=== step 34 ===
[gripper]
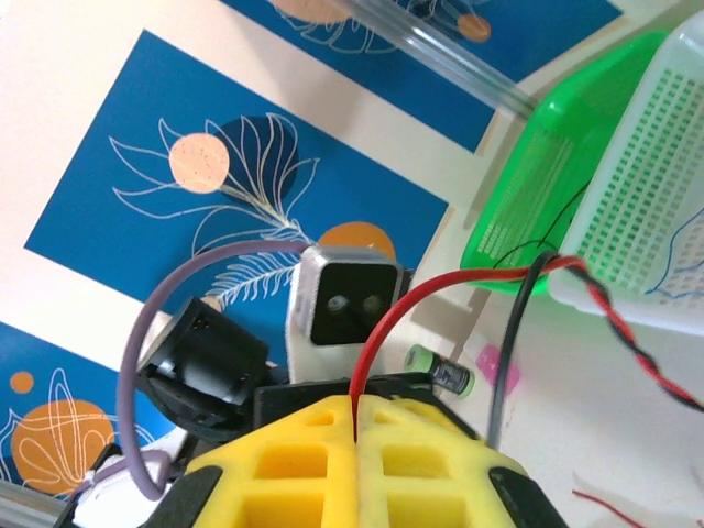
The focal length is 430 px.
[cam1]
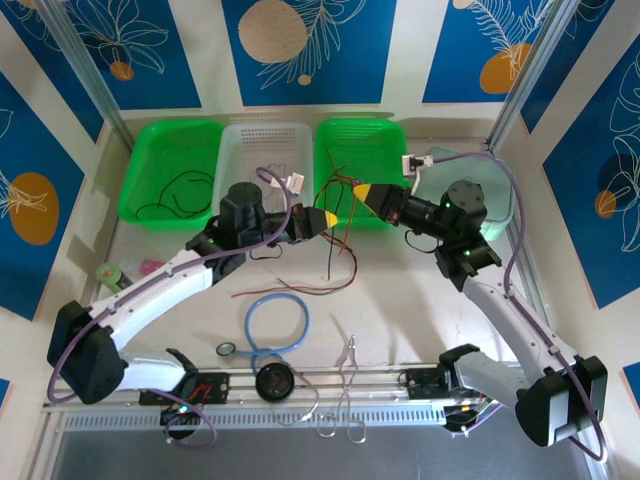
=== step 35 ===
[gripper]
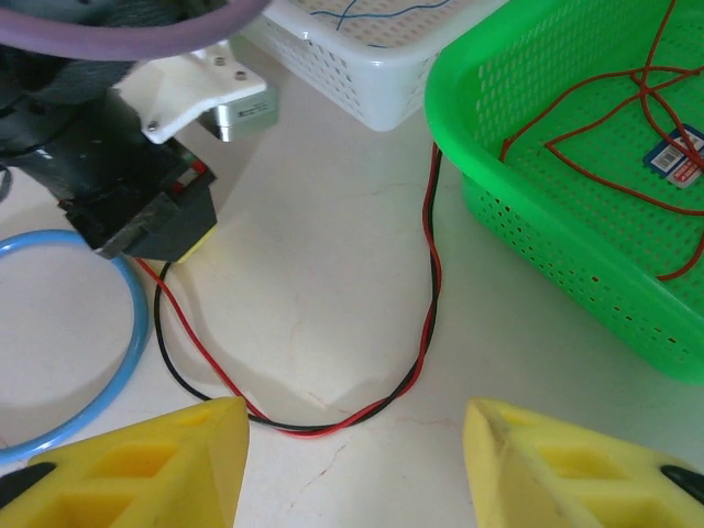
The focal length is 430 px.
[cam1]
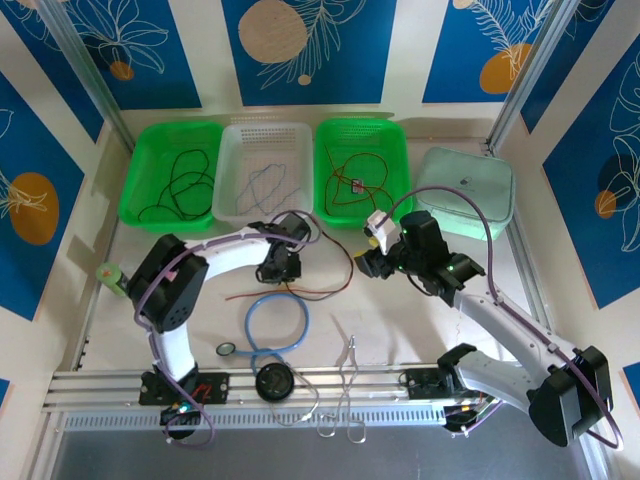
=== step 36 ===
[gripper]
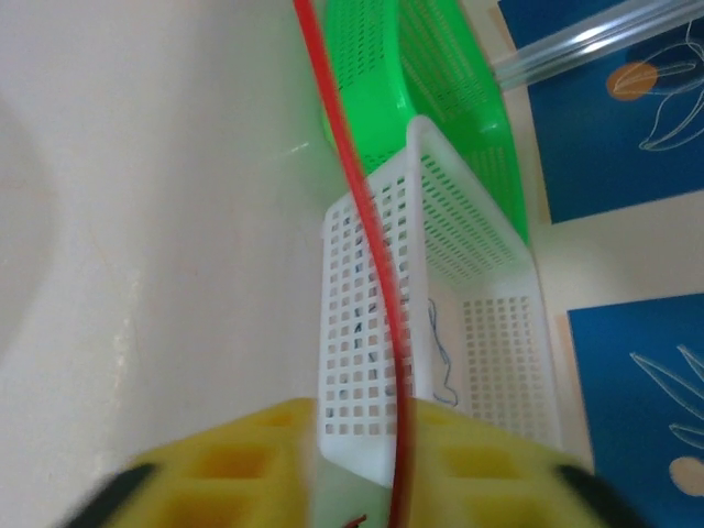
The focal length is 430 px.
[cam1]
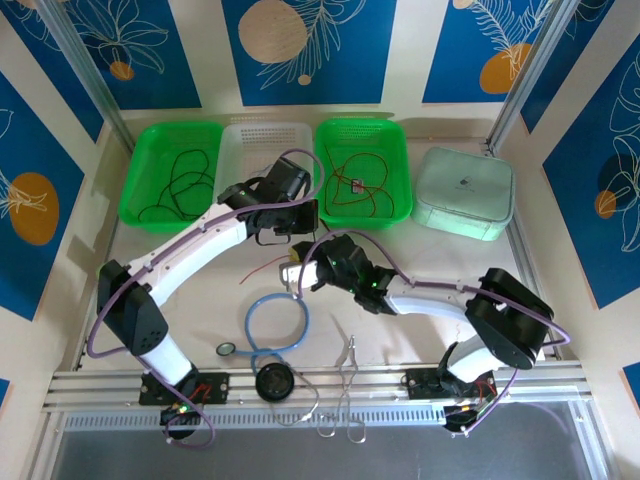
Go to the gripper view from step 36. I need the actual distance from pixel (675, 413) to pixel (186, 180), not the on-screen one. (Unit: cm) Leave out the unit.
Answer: 53.7
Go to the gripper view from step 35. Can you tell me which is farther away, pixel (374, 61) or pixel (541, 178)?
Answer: pixel (541, 178)
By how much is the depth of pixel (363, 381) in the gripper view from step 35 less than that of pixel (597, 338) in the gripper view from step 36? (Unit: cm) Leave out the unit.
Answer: 26.7
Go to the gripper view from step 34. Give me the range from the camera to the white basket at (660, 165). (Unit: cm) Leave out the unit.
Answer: 47.5
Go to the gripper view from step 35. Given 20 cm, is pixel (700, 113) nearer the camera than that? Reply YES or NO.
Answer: NO.
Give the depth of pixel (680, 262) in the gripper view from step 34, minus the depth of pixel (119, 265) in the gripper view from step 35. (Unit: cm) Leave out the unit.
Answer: 15.5
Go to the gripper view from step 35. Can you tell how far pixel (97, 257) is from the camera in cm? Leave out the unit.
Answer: 30.6
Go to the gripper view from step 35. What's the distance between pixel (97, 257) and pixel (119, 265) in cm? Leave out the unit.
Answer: 2.5
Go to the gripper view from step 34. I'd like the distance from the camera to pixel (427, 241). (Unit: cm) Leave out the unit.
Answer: 82.3
